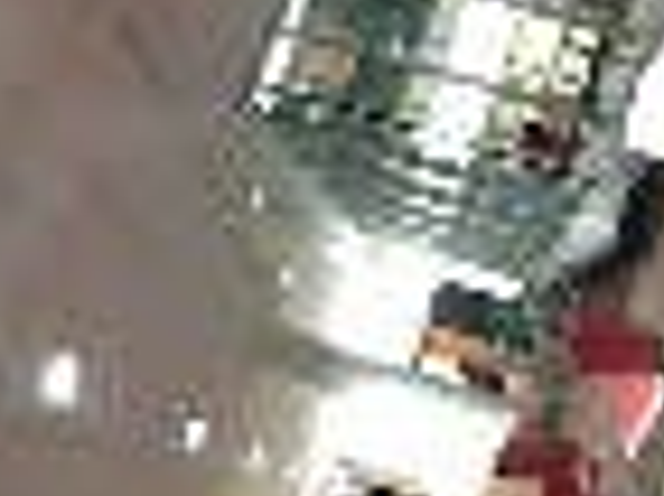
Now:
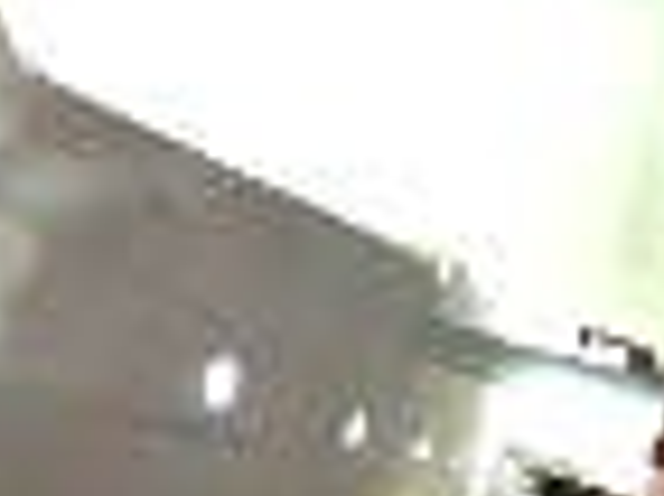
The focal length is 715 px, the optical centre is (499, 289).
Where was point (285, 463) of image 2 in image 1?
[128, 467]
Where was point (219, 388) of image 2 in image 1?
[64, 388]
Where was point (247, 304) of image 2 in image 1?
[99, 303]
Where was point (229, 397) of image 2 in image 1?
[73, 398]
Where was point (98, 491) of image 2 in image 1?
out of view
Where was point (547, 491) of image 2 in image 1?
out of view
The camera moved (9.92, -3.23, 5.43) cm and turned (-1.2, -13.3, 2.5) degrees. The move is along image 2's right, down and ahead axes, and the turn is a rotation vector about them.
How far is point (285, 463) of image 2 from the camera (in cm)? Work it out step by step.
Match in image 1: (128, 467)
Lens distortion: too large to triangulate
Depth by eye ≈ 430.4 cm
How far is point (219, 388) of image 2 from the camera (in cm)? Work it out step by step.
Match in image 1: (64, 388)
Lens distortion: too large to triangulate
Depth by eye ≈ 356.9 cm
